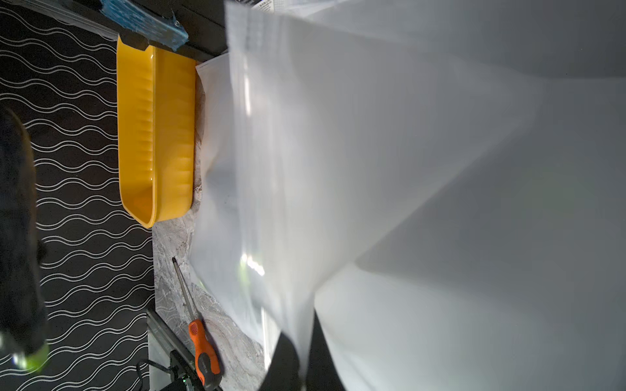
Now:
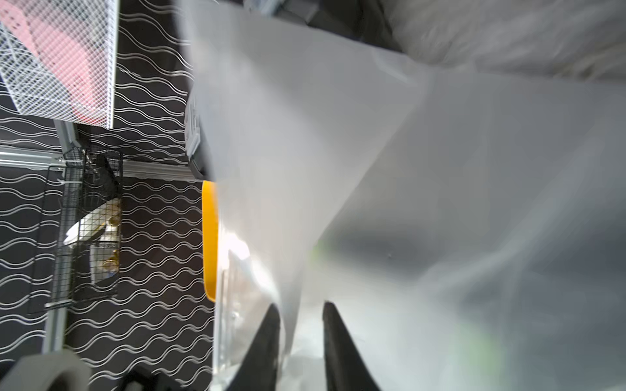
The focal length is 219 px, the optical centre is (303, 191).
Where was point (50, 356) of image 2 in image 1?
moved
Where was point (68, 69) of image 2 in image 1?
out of view
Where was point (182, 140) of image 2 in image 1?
out of view
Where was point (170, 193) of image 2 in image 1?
[67, 45]
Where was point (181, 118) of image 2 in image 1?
out of view
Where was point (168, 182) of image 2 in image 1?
[64, 26]
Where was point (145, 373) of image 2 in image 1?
moved
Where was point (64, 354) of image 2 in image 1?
moved
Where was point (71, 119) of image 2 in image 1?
out of view
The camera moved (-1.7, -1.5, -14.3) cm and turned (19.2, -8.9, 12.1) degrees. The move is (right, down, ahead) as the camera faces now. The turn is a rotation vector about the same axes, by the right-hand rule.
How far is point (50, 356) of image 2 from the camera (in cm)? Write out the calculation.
Match in image 1: it moved, so can't triangulate
Estimated depth: about 11.2 cm
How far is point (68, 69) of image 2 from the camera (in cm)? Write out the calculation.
Match in image 1: out of view, so can't triangulate
Estimated depth: about 28.4 cm
